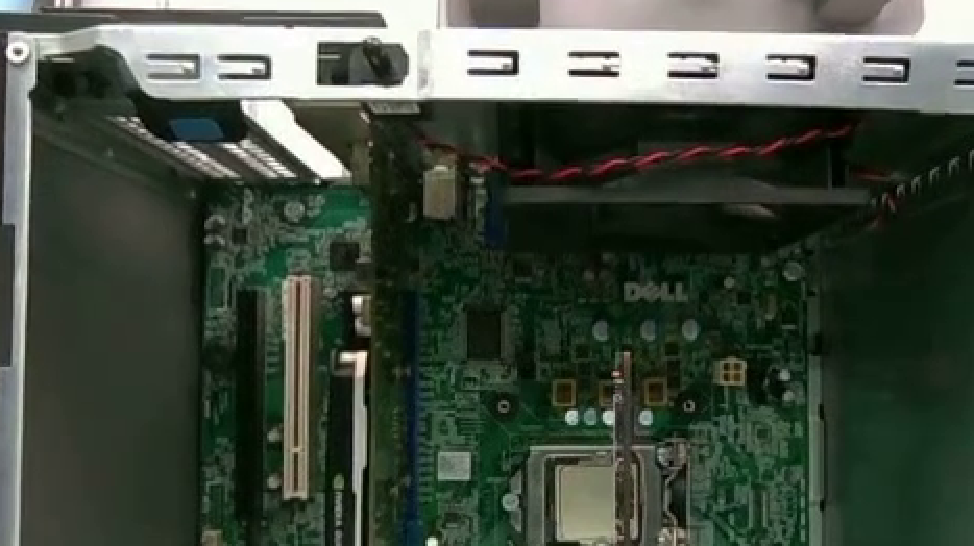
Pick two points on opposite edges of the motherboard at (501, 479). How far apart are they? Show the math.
Actual span: about 24.3 cm
Endpoints: (203, 476), (806, 484)
Span in pixels = sqrt((806 - 203)^2 + (484 - 476)^2) = 603 px
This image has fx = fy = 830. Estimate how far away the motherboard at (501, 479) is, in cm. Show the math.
Distance from the camera = focal length * actual span / span in pixels = 830 * 24.3 / 603 = 33.4 cm
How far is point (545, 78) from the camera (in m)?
0.18
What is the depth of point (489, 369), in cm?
33.5
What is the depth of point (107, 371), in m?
0.27
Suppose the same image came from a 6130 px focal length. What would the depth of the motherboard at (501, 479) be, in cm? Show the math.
Distance from the camera = focal length * actual span / span in pixels = 6130 * 24.3 / 603 = 247.0 cm
